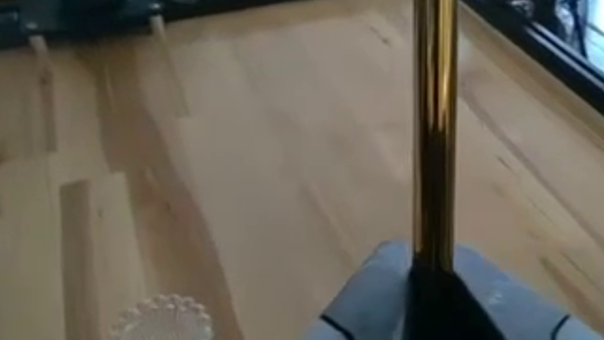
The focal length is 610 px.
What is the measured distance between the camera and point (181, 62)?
22.30 inches

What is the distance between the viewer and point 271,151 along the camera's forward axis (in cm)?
45.9

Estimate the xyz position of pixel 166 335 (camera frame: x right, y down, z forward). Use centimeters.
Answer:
(-4.9, 6.1, 23.5)

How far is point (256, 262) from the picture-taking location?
377 millimetres

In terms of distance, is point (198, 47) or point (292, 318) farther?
point (198, 47)

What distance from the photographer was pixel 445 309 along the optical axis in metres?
0.092

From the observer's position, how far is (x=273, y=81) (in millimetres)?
534

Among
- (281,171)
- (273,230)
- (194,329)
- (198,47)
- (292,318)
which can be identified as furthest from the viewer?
(198,47)

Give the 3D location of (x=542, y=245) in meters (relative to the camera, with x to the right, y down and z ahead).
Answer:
(0.151, 0.047, 0.370)

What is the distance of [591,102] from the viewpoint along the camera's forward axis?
1.573 feet

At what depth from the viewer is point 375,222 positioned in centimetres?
39.5

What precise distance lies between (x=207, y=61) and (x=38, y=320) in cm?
28.3

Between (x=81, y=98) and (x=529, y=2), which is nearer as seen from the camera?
(x=81, y=98)

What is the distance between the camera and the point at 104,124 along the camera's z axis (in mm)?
496

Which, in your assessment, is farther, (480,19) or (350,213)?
(480,19)

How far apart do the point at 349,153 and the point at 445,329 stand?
0.361 metres

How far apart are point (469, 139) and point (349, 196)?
111mm

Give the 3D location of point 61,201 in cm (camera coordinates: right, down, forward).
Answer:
(-15.9, 2.1, 43.0)

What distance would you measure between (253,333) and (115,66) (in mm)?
321

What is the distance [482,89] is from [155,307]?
1.174 feet

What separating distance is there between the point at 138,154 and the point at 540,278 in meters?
0.293

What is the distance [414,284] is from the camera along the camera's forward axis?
88mm

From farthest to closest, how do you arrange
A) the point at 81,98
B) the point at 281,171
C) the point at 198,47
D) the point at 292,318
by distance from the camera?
the point at 198,47 > the point at 81,98 > the point at 281,171 > the point at 292,318
